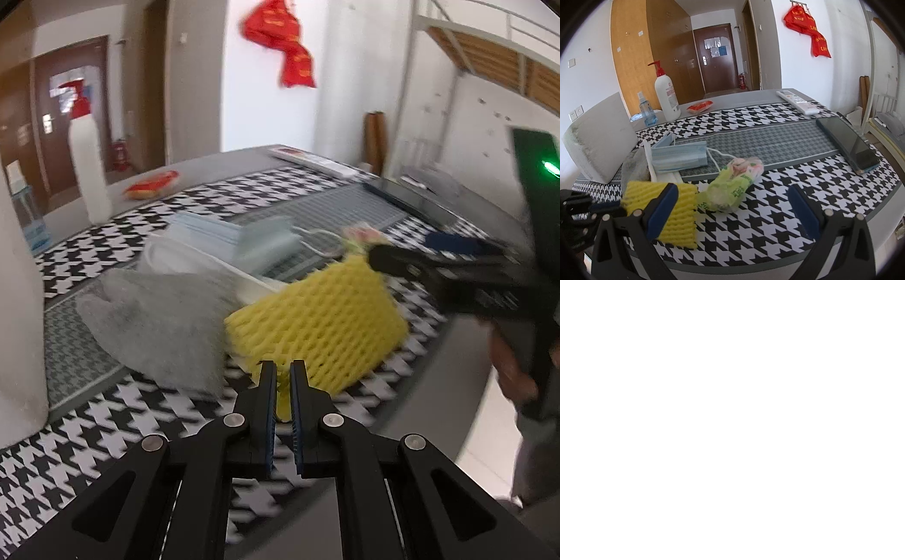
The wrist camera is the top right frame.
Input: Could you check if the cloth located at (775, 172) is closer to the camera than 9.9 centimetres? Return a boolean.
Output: false
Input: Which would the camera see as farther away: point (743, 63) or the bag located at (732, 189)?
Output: point (743, 63)
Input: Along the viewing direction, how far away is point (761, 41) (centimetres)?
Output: 131.1
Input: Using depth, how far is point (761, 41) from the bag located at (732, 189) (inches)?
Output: 75.0
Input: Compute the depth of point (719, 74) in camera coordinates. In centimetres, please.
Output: 334.7
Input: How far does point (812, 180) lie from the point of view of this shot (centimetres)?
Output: 14.8
